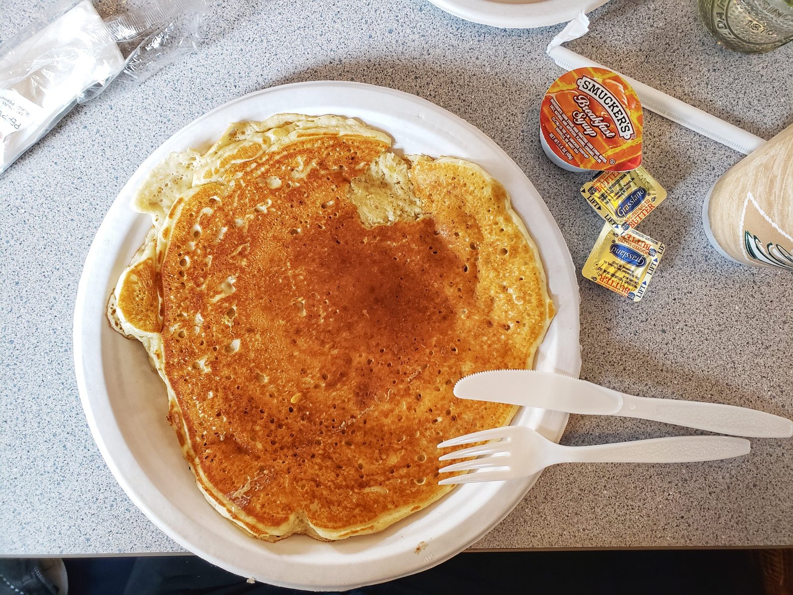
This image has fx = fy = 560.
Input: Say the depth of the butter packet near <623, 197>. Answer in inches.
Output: 11.7in
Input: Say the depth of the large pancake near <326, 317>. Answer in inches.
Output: 11.2in
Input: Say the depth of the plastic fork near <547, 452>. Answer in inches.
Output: 11.0in
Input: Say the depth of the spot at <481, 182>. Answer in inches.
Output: 11.1in
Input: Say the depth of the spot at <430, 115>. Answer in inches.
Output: 11.3in
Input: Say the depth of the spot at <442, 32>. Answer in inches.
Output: 12.4in
